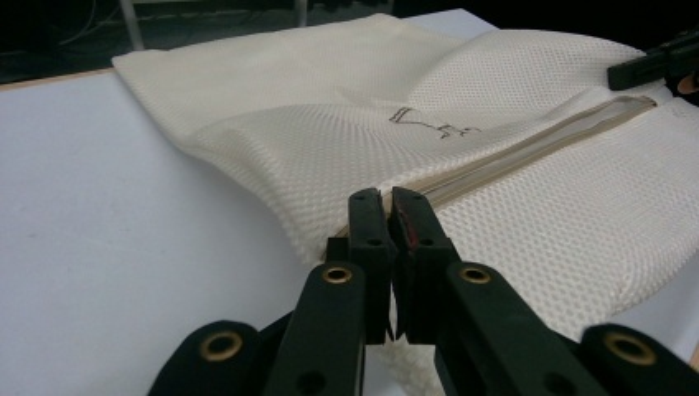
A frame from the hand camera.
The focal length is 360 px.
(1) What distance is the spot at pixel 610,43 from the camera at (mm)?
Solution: approx. 340 millimeters
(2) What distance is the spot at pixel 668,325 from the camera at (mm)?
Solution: approx. 261 millimeters
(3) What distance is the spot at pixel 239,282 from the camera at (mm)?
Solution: approx. 228 millimeters
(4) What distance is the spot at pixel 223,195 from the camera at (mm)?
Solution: approx. 272 millimeters
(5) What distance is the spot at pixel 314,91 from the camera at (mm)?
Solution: approx. 375 millimeters
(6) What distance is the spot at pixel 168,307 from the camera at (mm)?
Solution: approx. 210 millimeters
